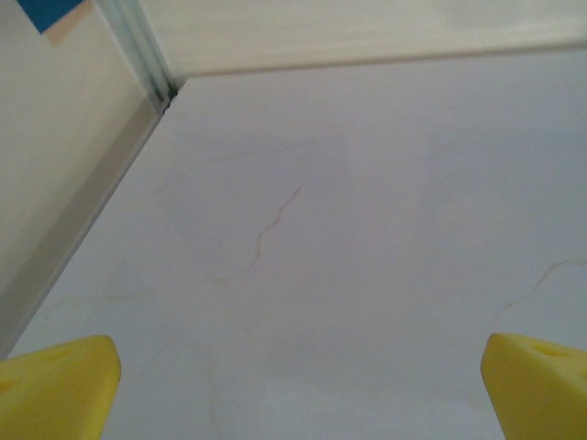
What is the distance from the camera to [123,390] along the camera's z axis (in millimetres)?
249

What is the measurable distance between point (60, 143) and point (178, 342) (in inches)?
10.95

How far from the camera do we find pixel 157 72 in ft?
1.729

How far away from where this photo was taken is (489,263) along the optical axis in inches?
10.29

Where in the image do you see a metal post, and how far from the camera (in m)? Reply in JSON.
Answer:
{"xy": [138, 46], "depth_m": 0.492}

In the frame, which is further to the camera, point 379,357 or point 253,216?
point 253,216

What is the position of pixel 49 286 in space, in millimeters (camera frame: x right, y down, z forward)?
(-239, 65, 348)

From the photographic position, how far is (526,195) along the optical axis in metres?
0.293

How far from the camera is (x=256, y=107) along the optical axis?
446mm

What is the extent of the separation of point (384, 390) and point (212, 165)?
0.276 meters

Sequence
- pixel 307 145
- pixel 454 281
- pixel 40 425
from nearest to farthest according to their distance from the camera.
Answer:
pixel 40 425 → pixel 454 281 → pixel 307 145

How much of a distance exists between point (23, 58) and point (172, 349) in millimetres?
323

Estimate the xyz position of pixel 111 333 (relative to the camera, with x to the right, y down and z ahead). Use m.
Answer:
(-0.143, 0.089, 0.280)

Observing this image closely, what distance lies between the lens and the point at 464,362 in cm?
22.2

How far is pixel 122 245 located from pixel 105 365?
0.276 metres

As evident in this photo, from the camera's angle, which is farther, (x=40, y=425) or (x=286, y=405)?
(x=286, y=405)

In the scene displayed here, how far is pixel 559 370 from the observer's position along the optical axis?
7.1 cm

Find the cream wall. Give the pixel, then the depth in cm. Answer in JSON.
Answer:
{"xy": [367, 27], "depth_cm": 44.6}

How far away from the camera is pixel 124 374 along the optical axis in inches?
10.10
